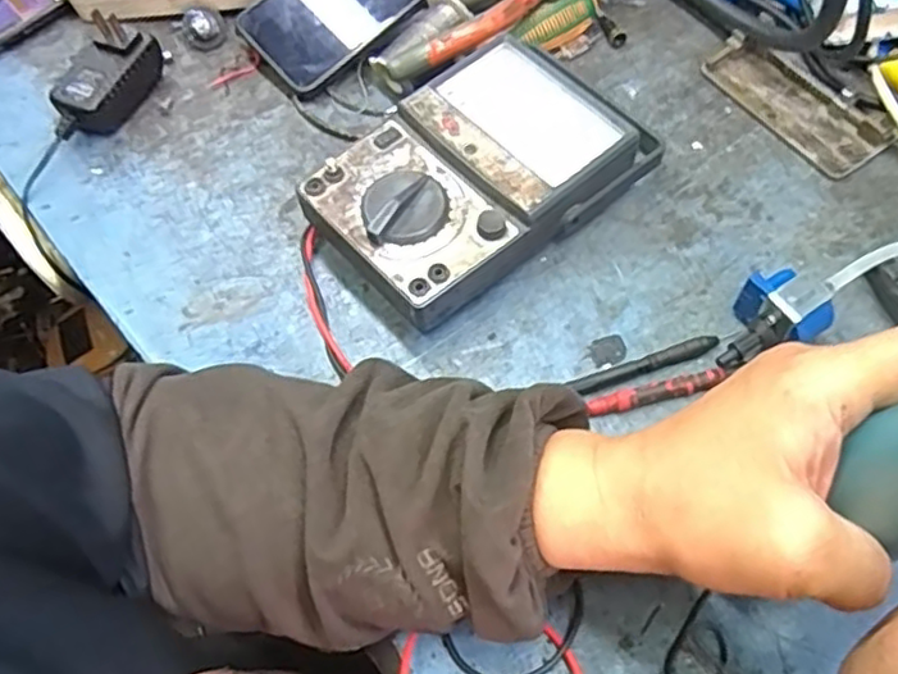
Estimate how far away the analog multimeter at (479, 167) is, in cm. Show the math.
Opposite edges: (361, 277), (594, 90)
Real span ≈ 17.1 cm
Apparent span = √((594 - 361)² + (277 - 90)²) = 299 px
Focal length ≈ 780 px
Distance = focal length · real span / apparent span = 780 · 17.1 / 299 = 44.6 cm
